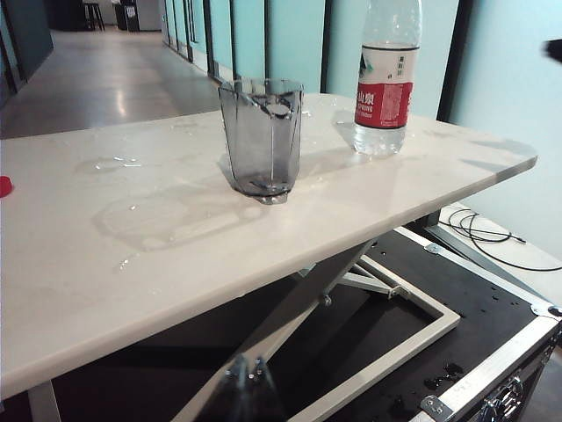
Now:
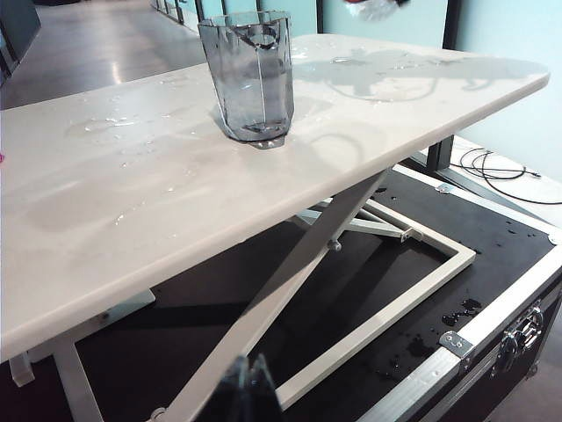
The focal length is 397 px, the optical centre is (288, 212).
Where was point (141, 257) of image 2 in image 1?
[143, 305]
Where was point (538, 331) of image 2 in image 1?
[518, 402]
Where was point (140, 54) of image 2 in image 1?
[146, 87]
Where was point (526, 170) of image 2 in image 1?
[511, 235]
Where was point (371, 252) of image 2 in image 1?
[358, 307]
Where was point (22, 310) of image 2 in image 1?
[24, 351]
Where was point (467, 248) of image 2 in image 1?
[452, 311]
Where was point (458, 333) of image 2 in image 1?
[439, 398]
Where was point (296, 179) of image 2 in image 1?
[296, 239]
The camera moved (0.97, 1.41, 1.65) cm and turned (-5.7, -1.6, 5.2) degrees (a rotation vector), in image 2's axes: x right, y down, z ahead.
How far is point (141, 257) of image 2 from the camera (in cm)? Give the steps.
In image 1: (143, 305)
Lens distortion: small
Corrected for the turn = (143, 305) rotated by (5.7, 1.6, -5.2) degrees = (165, 275)
Disparity in x = 165 - 141 = 24 px
Pixels from centre = 165 - 288 = -123 px
Depth = (focal length · move right - pixels from centre · move ahead) / disparity = (397 · 0.97 - (-123) · 1.65) / 24 = (385.09 - (-202.95)) / 24 = 588.04 / 24 = 24.5 cm
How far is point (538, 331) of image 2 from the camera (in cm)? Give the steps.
In image 1: (518, 402)
Lens distortion: small
Corrected for the turn = (518, 402) rotated by (5.7, 1.6, -5.2) degrees = (538, 337)
Disparity in y = 337 - 331 = 6 px, too small to triangulate
Depth by eye ≈ 67.5 cm
